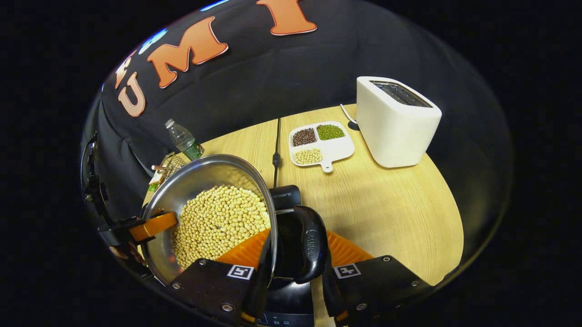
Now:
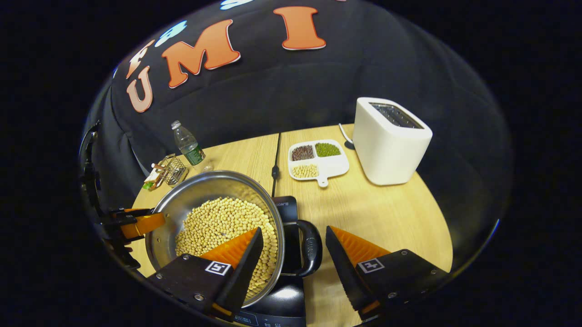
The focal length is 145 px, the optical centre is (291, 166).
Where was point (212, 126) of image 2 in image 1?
[209, 120]
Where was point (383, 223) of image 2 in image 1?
[393, 209]
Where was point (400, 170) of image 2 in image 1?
[410, 151]
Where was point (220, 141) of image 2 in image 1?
[219, 134]
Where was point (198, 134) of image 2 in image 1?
[194, 129]
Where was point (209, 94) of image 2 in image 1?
[201, 88]
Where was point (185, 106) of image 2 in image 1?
[178, 104]
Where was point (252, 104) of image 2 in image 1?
[246, 92]
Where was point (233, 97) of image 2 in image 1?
[227, 88]
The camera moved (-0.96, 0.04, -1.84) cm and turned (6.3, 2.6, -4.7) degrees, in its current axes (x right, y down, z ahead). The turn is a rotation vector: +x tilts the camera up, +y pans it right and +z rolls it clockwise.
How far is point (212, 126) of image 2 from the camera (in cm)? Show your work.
Same point in image 1: (209, 120)
Lens distortion: too large to triangulate
Estimated depth: about 51.6 cm
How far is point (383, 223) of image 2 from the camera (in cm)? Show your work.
Same point in image 1: (393, 209)
Lens distortion: too large to triangulate
Estimated depth: about 20.3 cm
